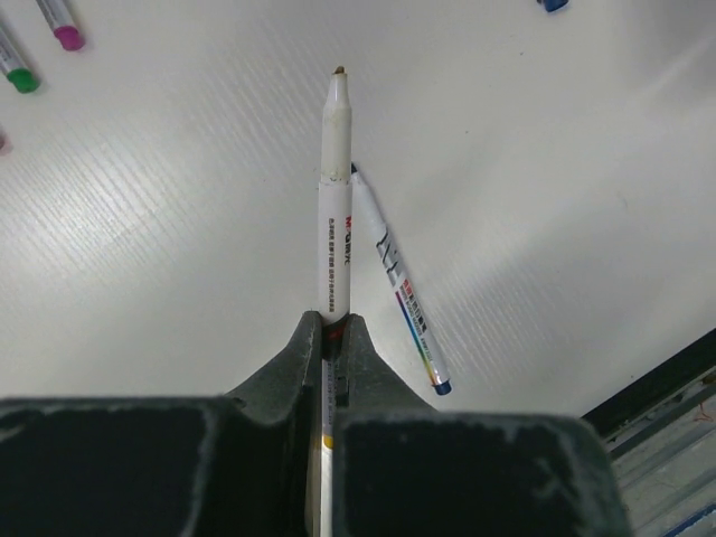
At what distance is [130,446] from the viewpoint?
3.2 centimetres

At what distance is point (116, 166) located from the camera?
0.722 feet

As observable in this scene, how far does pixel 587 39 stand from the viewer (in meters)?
0.228

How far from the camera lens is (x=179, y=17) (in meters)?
0.213

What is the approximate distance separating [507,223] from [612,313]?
83mm

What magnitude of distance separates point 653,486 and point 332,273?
0.261 meters

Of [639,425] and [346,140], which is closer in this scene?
[346,140]

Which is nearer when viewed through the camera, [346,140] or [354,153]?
[346,140]

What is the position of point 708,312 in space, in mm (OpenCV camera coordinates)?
(206, 24, 253)

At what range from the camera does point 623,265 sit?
0.805 feet

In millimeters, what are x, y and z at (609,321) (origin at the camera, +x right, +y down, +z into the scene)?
(145, 29, 249)

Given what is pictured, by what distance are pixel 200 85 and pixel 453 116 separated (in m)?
0.130

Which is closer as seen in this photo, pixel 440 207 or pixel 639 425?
pixel 440 207

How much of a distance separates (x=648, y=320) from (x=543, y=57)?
15.9cm

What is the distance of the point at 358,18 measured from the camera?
219 mm

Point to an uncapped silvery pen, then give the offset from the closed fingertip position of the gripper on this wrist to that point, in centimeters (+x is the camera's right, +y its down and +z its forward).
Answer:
[335, 212], offset (-0.7, -3.6, -2.3)

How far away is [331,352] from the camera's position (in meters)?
0.105

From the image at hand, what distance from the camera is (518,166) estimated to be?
234 millimetres
